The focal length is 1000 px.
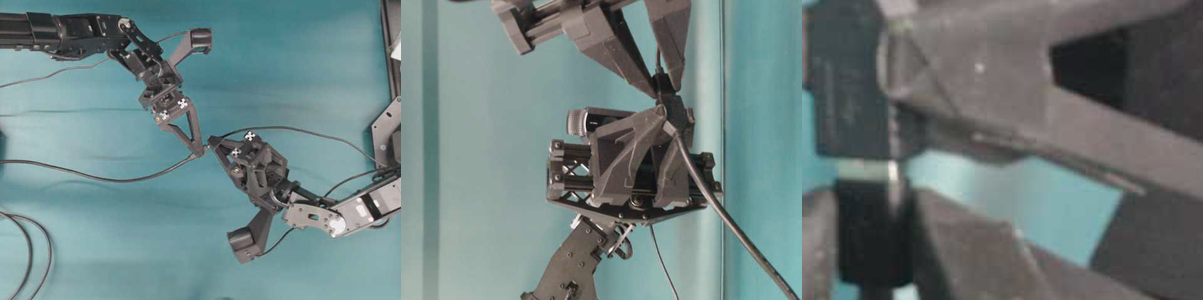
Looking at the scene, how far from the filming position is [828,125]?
153 mm

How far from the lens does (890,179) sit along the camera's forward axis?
0.505ft

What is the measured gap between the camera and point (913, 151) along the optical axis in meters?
0.156

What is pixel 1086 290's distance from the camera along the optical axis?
98 millimetres

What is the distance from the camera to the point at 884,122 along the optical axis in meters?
0.134

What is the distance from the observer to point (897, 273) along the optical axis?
157 millimetres

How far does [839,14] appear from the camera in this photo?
0.128 m
